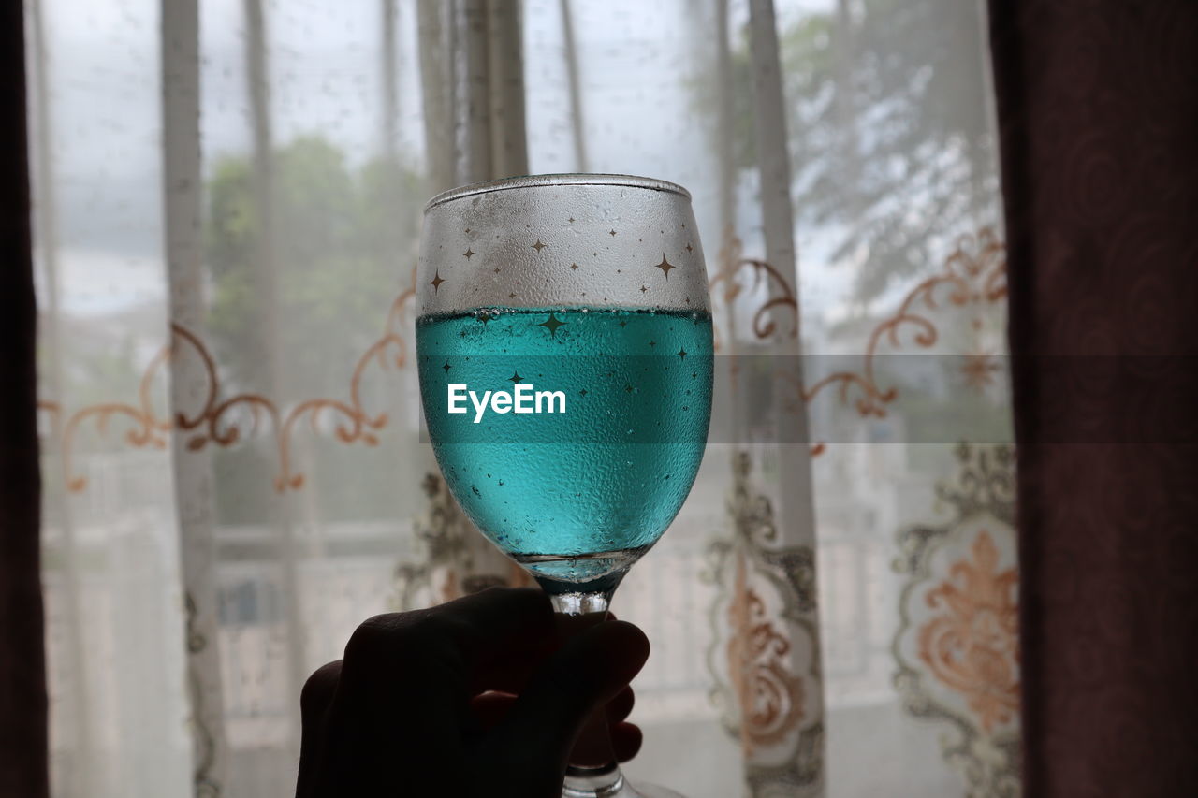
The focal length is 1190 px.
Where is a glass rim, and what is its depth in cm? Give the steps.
Position in the image: (556, 182)
Endpoints: (424, 206), (685, 190)
Size in the image = √((685 − 424)² + (206 − 190)²) = 261 px
Real size ≈ 7.0 cm
Distance = focal length × real size ÷ size in the image = 1190 × 7.0 ÷ 261 = 31.9 cm
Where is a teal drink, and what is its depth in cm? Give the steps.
Position in the image: (577, 433)
Endpoints: (420, 387), (698, 461)
Size in the image = √((698 − 420)² + (461 − 387)²) = 288 px
Real size ≈ 7.7 cm
Distance = focal length × real size ÷ size in the image = 1190 × 7.7 ÷ 288 = 31.8 cm
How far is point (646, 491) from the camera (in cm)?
32.4
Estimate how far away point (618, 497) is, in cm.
31.9
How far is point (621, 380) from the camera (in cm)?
31.4
